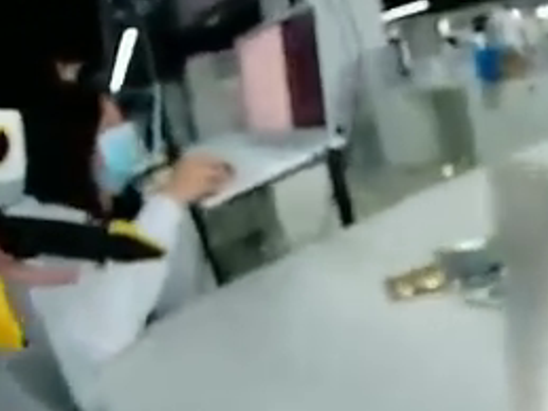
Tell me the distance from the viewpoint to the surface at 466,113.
302 centimeters

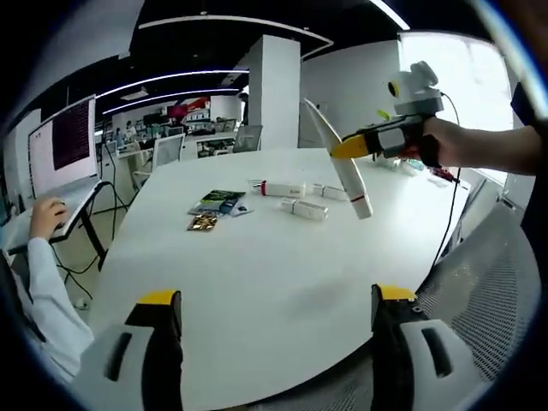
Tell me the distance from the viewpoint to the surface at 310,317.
20 centimeters

